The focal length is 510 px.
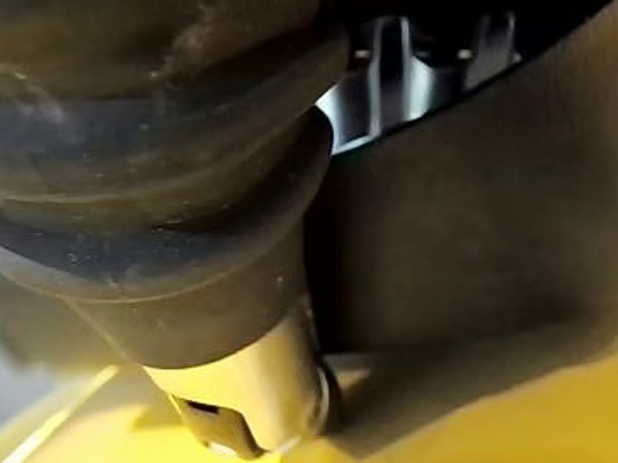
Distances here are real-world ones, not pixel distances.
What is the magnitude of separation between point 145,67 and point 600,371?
0.320 ft

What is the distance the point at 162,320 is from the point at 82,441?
6.26 inches

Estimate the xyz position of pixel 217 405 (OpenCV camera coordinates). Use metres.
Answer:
(-0.014, 0.028, 0.085)

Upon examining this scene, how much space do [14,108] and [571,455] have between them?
0.407ft

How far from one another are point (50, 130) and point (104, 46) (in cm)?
1.2

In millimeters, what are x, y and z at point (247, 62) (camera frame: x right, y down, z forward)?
(-7, -20, 61)

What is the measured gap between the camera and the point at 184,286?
0.067 metres

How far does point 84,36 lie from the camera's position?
0.162 ft

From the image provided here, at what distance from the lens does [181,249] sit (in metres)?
0.067

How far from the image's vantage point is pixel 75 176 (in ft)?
0.195

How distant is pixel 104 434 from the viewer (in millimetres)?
197

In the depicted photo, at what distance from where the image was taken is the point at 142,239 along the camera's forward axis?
0.067 m

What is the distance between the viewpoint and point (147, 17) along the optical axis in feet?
0.165

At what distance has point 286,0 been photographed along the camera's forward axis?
6.1 centimetres

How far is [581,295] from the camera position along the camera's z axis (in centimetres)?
9.4

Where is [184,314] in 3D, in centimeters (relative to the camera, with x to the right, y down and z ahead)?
(-1.6, 1.1, 7.1)
